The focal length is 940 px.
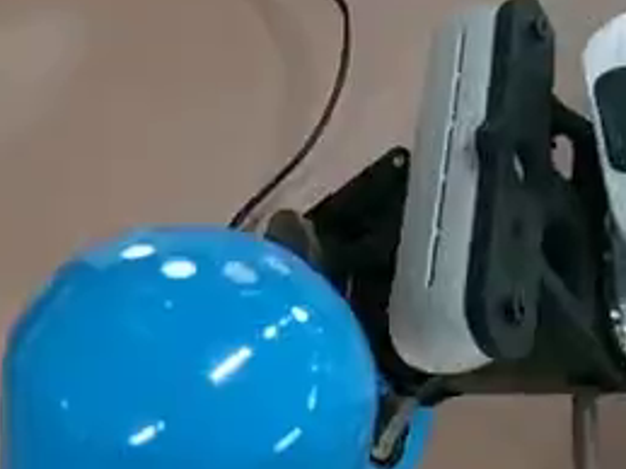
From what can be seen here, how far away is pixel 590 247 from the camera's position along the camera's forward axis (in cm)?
29.7

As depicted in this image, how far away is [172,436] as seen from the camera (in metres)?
0.118

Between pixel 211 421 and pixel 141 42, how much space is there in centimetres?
40.7

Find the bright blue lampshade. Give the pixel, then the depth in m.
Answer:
(177,446), 0.118 m

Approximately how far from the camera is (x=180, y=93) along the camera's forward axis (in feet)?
1.617

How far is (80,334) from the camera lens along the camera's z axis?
0.123 metres

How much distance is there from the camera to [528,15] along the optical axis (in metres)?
0.298

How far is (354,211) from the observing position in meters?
0.345

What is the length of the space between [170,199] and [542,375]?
0.767ft

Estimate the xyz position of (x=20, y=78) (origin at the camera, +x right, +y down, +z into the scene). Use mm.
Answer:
(-153, -82, 477)

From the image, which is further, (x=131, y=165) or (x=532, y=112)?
(x=131, y=165)

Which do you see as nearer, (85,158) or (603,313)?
(603,313)

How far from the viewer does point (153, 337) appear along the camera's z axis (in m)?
0.122

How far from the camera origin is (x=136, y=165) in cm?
47.7

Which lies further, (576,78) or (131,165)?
(576,78)

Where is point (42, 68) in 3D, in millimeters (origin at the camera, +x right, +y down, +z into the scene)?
(-143, -87, 480)

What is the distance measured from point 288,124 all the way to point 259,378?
0.386 meters
